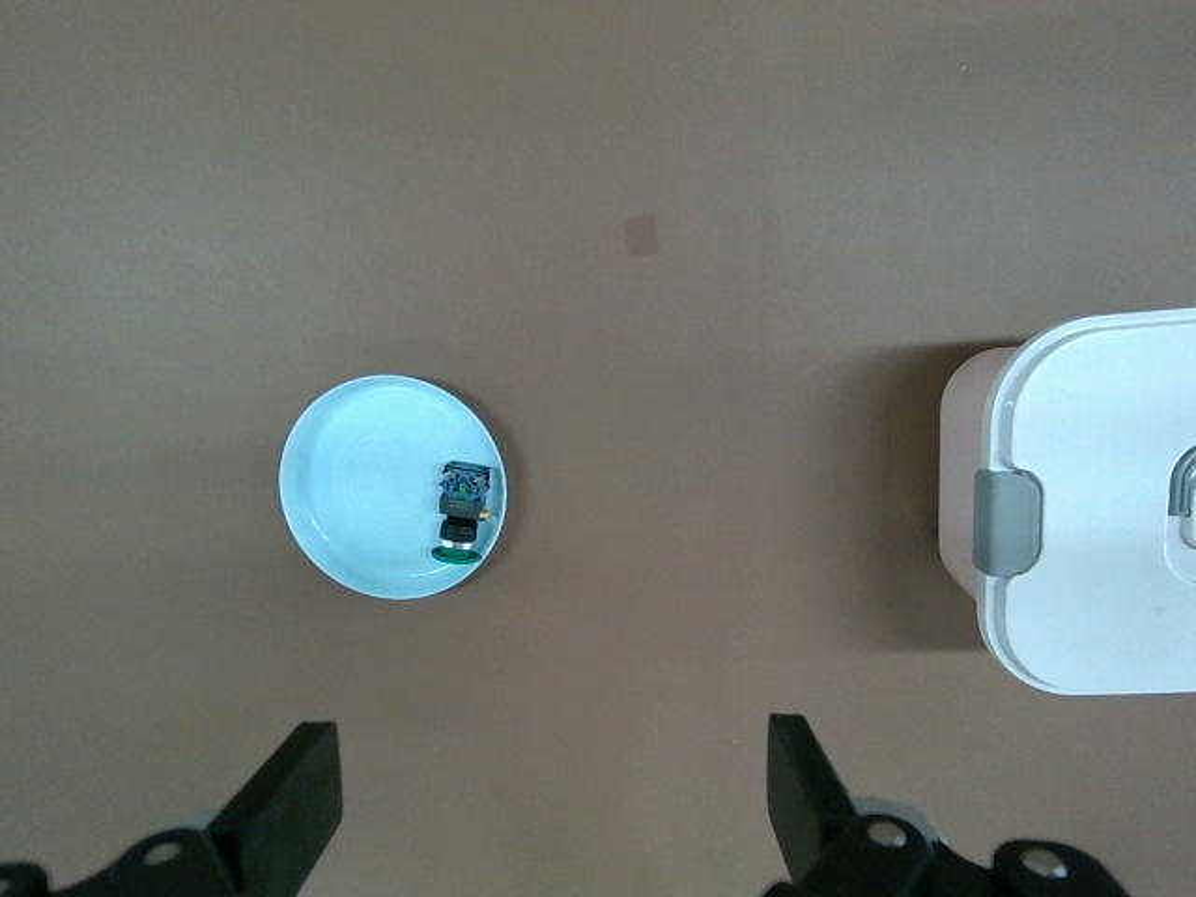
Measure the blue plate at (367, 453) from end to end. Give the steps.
Physical size ≈ 18.2 cm
Edges: (281, 487), (505, 487)
Size in pixels = 505 − 281 = 224 px
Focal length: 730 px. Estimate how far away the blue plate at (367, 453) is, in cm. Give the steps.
Depth = focal length × physical size ÷ size in pixels = 730 × 18.2 ÷ 224 = 59.3 cm
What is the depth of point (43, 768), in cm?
65.4
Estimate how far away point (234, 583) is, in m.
0.618
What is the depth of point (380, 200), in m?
0.559
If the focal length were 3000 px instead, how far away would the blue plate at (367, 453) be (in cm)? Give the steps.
Depth = focal length × physical size ÷ size in pixels = 3000 × 18.2 ÷ 224 = 243.8 cm
